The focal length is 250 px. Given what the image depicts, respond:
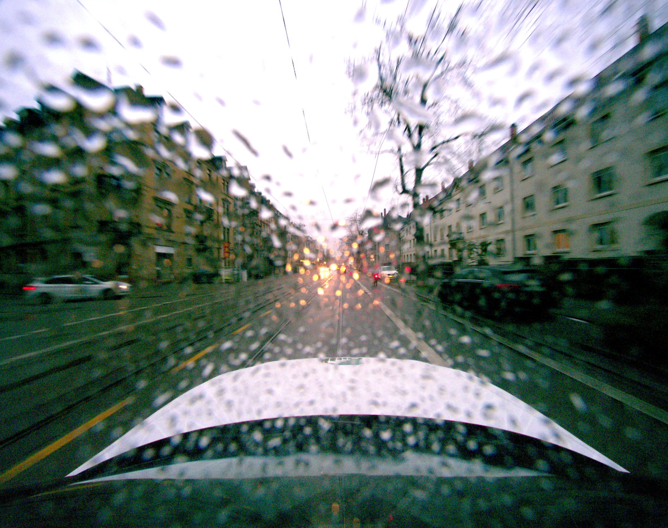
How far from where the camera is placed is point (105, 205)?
797 inches

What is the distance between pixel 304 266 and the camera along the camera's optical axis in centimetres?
7705

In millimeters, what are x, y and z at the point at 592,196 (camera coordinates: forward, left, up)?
(14771, -15006, 3858)

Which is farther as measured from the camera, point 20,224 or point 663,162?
point 20,224

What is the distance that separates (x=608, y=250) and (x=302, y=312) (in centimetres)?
1724

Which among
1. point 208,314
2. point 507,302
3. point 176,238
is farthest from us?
point 176,238

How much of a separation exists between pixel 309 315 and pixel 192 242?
26383 mm

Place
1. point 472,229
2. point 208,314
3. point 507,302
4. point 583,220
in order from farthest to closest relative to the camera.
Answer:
point 472,229 → point 583,220 → point 208,314 → point 507,302

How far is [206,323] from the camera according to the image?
290 inches

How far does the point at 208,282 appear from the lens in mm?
27941

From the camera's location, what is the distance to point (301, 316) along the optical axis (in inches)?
311

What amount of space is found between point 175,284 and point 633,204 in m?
34.2

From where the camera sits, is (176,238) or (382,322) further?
(176,238)

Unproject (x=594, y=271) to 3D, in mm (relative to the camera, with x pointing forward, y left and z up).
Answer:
(9402, -9611, -322)

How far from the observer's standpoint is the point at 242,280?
27679 millimetres

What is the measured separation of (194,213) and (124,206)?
6.67m

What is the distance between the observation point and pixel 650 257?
12220mm

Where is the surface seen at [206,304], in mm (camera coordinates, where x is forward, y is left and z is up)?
(11555, 6100, -1929)

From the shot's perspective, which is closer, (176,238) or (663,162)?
(663,162)

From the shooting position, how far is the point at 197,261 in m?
31.0

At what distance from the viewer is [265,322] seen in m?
7.30

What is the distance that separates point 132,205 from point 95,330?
18.9 metres

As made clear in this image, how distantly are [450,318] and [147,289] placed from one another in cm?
2426
